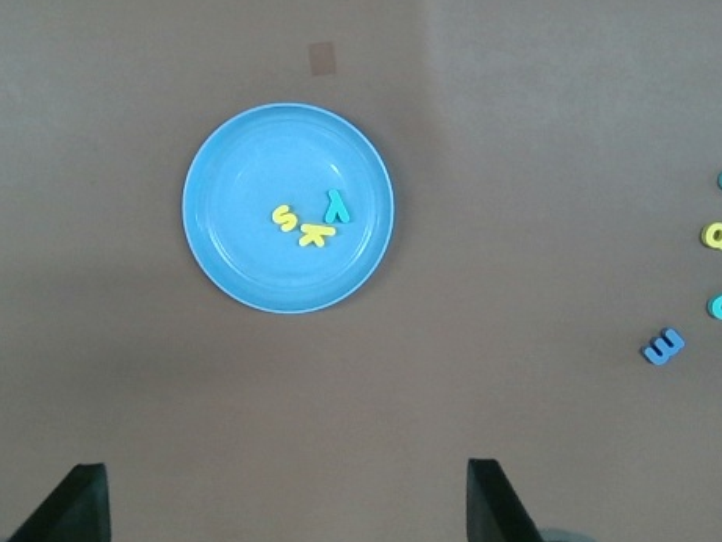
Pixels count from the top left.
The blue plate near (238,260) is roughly 198 mm across.
